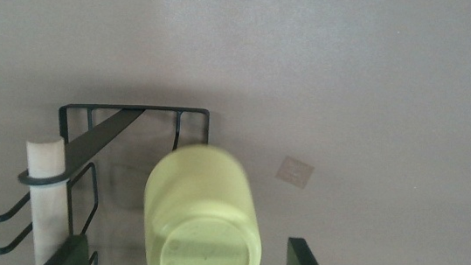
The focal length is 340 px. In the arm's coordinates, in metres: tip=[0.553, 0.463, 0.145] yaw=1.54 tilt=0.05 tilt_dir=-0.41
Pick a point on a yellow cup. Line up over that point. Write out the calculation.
Yellow cup: pixel (203, 236)
Spot straight below the gripper: (191, 245)
Offset right in the image ~ 0.006 m
Offset up in the image ~ 0.007 m
Image right, in the arm's axes = (cos(yaw), sin(yaw)) = (cos(1.54), sin(1.54)) = (0.031, 1.000)
Image up, in the arm's axes = (-sin(yaw), cos(yaw)) = (-1.000, 0.031)
Move = offset right * image right + offset up * image up = 0.006 * (0.031, 1.000) + 0.007 * (-1.000, 0.031) = (-0.007, 0.006) m
Target = tip + move = (0.553, 0.463) + (-0.007, 0.006) = (0.546, 0.469) m
Length of the move = sqrt((-0.007)**2 + 0.006**2) = 0.009 m
Already lined up (within 0.02 m)? 0.009 < 0.02, so yes
